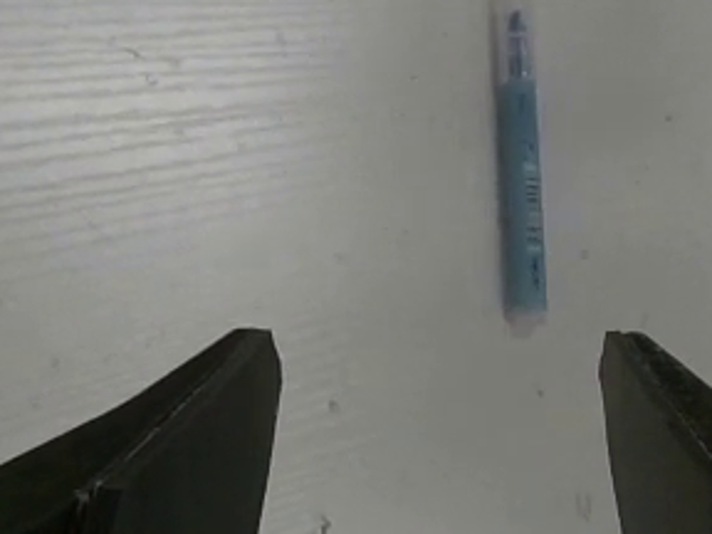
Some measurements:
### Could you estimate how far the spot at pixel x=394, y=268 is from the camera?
0.293 metres or so.

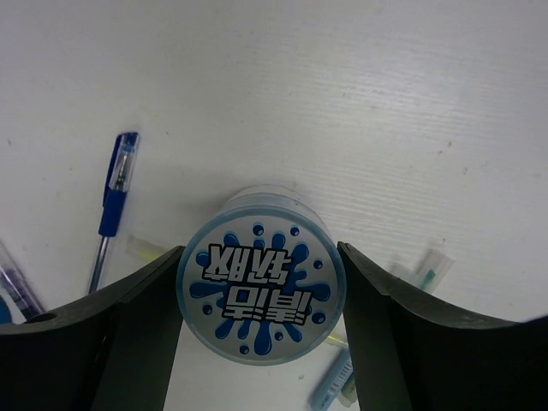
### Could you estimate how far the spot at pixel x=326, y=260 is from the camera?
0.121 metres or so.

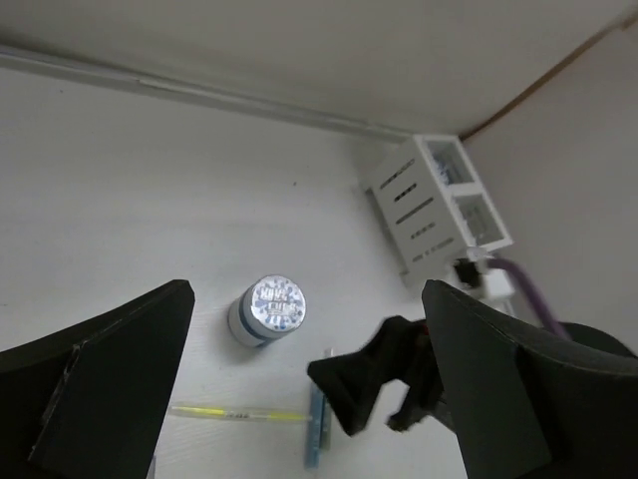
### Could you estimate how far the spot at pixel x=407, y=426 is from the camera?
0.307 metres or so.

